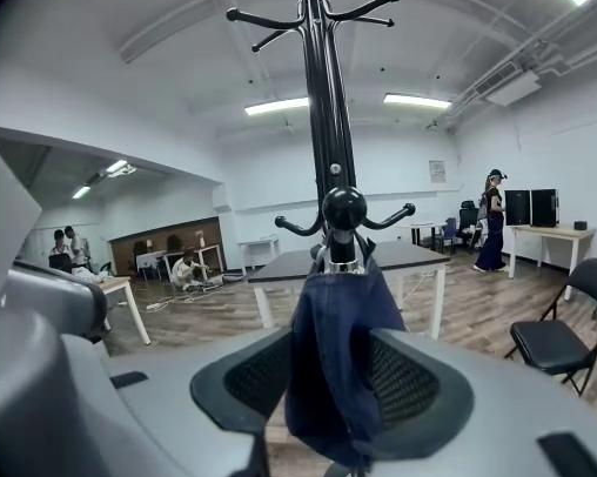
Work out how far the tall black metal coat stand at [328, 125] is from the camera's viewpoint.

0.18 meters

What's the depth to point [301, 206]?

3.90 meters

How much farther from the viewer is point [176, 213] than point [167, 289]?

0.77 meters

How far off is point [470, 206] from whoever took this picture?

2.92 meters

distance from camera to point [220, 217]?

4.14 meters

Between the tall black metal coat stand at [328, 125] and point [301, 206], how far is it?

3.76 meters

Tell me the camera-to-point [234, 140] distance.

3.90 meters

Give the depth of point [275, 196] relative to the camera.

3.94 meters

